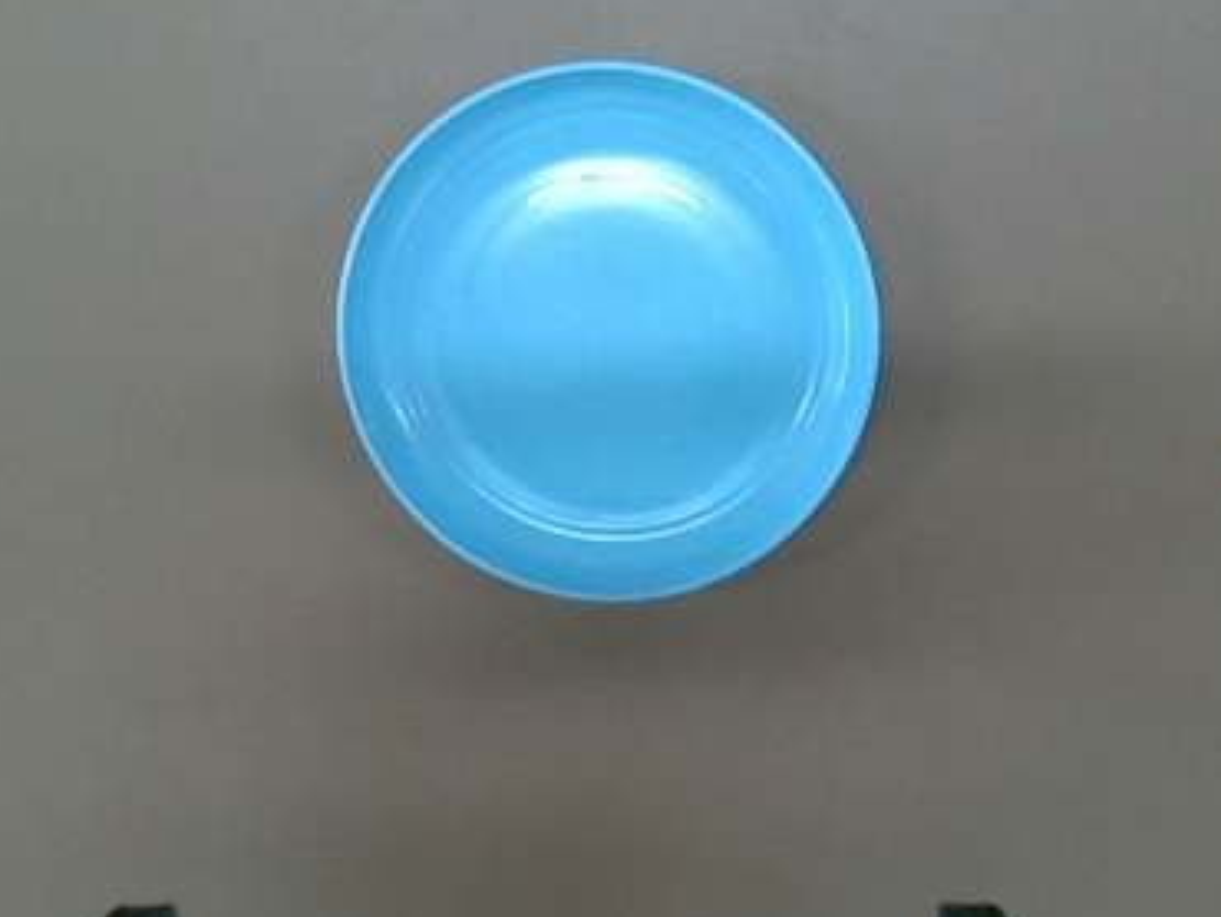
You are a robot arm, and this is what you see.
Can I get the width of the blue plate?
A: 10.5 centimetres B: 19.5 centimetres
Answer: B
Depth reading at the blue plate?
A: 84.4 centimetres B: 47.7 centimetres
Answer: B
